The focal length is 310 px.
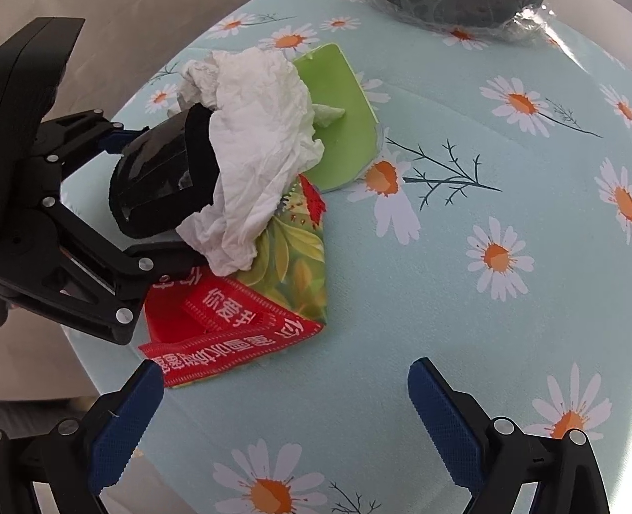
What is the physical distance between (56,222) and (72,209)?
0.540ft

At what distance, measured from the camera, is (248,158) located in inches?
4.78

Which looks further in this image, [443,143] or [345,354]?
[443,143]

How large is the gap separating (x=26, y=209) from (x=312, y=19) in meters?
0.30

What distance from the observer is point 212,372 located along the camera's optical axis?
13.8cm

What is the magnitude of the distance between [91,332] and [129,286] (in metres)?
0.03

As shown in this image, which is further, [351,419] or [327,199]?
[327,199]

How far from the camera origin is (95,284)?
0.334 feet

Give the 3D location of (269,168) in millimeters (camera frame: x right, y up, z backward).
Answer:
(-19, 37, -124)

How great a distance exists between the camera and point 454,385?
0.12m

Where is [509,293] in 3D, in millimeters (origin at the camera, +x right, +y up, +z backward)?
(97, -16, -130)

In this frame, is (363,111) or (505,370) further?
(363,111)

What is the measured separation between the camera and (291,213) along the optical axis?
0.14m

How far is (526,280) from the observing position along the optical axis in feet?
0.43

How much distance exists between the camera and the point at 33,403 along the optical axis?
35.1cm

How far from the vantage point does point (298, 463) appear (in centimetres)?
12.1

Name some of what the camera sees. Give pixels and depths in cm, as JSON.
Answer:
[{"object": "red wrapper", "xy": [232, 330], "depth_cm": 13.0}]

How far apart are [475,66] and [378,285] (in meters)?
0.20
